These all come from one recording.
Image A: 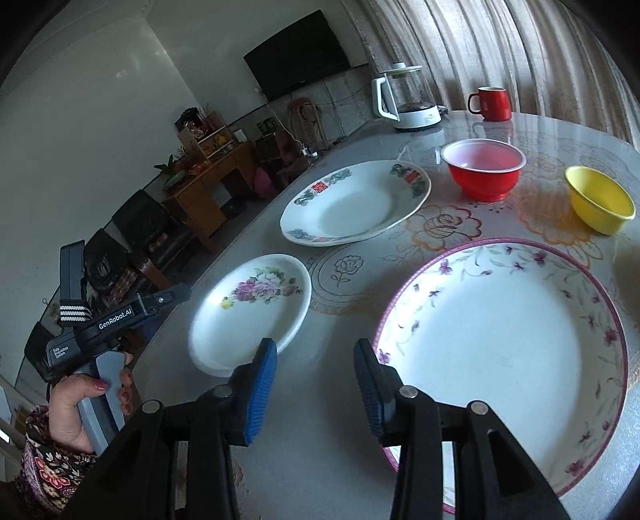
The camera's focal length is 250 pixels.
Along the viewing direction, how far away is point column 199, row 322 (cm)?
~27 centimeters
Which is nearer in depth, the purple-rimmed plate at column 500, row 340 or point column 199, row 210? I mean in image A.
the purple-rimmed plate at column 500, row 340
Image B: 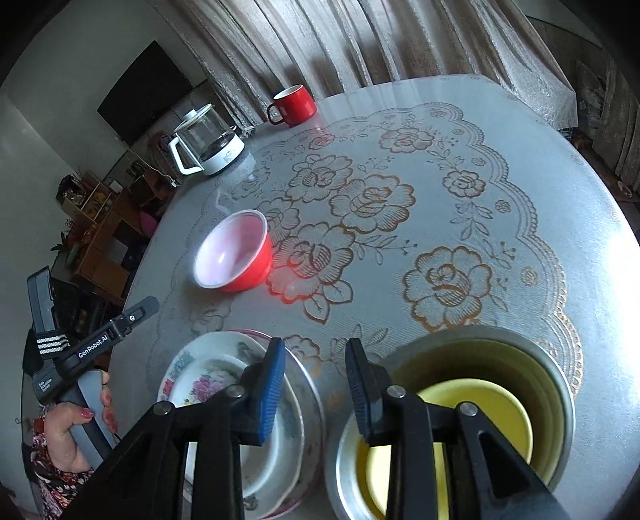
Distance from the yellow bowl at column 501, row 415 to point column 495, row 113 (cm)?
~49 centimeters
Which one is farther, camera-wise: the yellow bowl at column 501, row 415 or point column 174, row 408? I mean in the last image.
the yellow bowl at column 501, row 415
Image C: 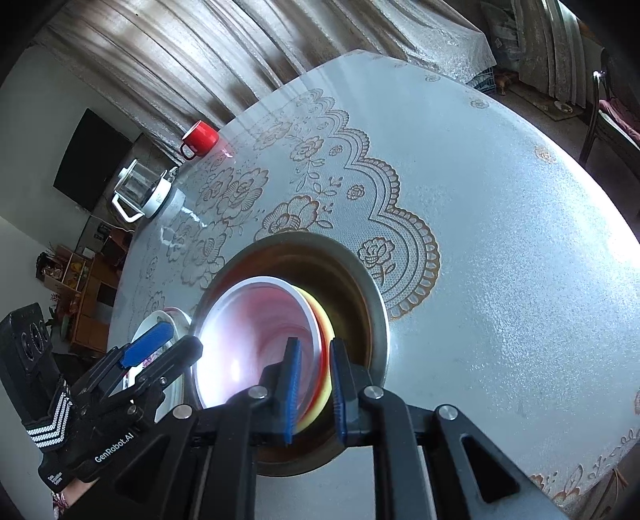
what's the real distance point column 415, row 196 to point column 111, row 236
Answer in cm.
~284 centimeters
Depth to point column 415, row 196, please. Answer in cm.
~20 centimeters
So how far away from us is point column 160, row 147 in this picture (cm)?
~147 centimeters
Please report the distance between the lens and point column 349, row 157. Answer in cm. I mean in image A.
~51 centimeters
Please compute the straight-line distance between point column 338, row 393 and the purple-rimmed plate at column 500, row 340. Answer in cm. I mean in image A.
~13 centimeters
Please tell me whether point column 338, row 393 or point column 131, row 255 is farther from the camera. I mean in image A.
point column 131, row 255
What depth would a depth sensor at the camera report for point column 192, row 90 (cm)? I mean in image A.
~230 centimeters
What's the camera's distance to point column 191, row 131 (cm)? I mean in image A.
~234 centimeters
